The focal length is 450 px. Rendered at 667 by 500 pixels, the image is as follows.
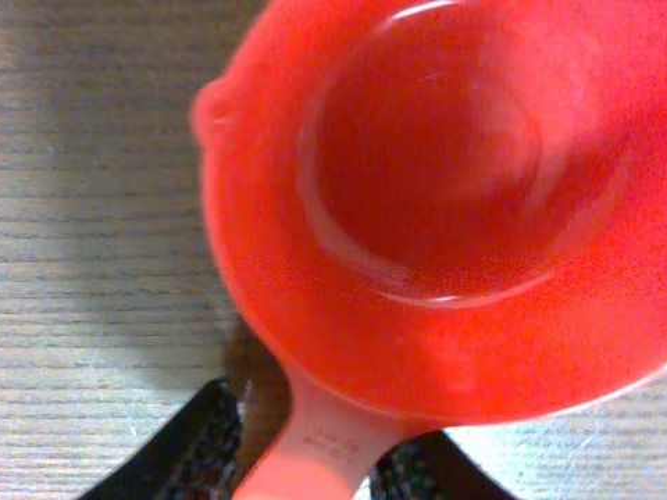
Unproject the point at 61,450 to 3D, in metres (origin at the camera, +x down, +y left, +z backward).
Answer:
(0.047, 0.064, -0.102)

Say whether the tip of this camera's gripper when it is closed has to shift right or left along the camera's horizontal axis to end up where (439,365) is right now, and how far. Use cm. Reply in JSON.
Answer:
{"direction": "right", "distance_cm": 2.6}

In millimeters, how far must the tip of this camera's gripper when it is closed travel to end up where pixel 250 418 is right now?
14

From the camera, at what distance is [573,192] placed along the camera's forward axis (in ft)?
0.272

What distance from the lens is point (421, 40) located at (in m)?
0.072

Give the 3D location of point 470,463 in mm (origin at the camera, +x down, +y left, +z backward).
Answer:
(30, -19, -64)

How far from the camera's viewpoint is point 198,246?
85 millimetres

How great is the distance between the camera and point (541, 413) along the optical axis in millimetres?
85

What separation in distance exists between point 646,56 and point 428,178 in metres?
0.038

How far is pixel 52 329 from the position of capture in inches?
3.54

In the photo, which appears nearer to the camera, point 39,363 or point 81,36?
point 81,36

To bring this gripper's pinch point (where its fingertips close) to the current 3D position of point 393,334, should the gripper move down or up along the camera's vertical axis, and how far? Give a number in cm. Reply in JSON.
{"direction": "up", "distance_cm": 1.8}

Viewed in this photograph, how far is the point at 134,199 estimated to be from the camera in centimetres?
8.1

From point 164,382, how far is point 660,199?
102mm

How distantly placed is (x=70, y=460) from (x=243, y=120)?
0.300ft

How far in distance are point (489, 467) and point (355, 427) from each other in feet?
0.161

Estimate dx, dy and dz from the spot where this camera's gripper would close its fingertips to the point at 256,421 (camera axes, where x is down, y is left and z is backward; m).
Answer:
(0.005, 0.011, -0.005)

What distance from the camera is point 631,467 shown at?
0.367 ft

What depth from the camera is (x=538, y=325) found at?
0.287ft

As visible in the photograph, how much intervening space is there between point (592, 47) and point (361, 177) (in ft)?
0.136

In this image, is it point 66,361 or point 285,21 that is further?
point 66,361

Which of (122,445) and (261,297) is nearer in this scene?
(261,297)

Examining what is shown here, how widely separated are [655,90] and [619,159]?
1.1 centimetres

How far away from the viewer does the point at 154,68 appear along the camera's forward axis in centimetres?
7.3

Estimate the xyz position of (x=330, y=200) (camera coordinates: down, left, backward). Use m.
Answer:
(-0.009, 0.001, -0.081)
